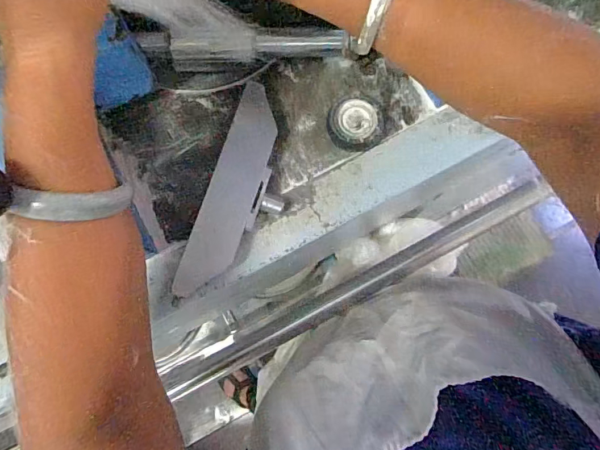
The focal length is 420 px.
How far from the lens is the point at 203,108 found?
0.39 metres

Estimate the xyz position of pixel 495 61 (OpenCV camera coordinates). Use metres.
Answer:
(0.117, -0.098, 0.250)

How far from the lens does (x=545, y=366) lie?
0.25m

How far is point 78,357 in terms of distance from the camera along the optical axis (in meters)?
0.23

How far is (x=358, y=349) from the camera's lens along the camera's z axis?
0.33 meters

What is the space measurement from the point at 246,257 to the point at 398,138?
17.6 cm

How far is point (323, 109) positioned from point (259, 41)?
83 mm

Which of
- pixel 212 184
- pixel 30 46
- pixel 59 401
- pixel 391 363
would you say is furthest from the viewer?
pixel 212 184

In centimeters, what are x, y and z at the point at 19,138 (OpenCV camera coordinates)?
(-13.9, -4.3, 20.5)

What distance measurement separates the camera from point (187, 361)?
0.39 m

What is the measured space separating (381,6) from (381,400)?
25.8cm

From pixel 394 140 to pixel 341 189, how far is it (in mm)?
68

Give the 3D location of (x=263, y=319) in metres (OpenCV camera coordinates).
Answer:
(-0.038, 0.099, 0.438)

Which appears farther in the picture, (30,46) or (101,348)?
(101,348)

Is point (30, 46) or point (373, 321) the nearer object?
point (30, 46)

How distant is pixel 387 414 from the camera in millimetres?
274

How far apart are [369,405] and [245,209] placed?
17.7 centimetres

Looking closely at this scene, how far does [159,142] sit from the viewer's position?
0.39 meters

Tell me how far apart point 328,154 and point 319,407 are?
8.44 inches

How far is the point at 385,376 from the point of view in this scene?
0.30 m

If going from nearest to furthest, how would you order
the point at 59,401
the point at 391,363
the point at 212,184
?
the point at 59,401, the point at 391,363, the point at 212,184

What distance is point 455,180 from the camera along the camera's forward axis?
694 millimetres

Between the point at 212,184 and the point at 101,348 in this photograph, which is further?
the point at 212,184
